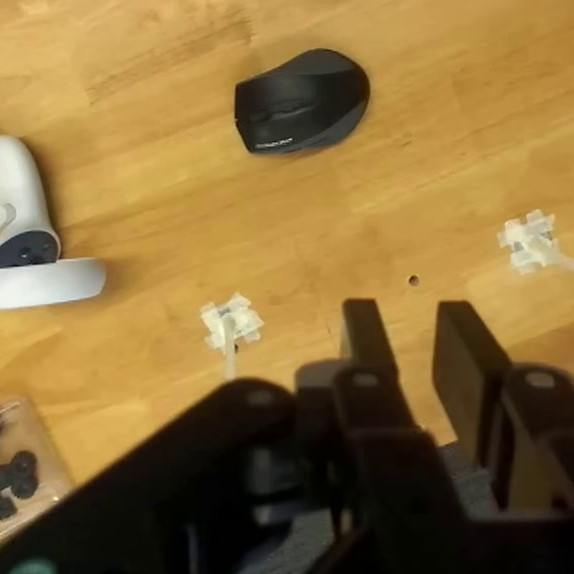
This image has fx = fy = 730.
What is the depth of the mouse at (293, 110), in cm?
55.1
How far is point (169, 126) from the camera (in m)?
0.565
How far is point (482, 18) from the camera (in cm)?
55.4
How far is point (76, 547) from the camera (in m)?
0.087
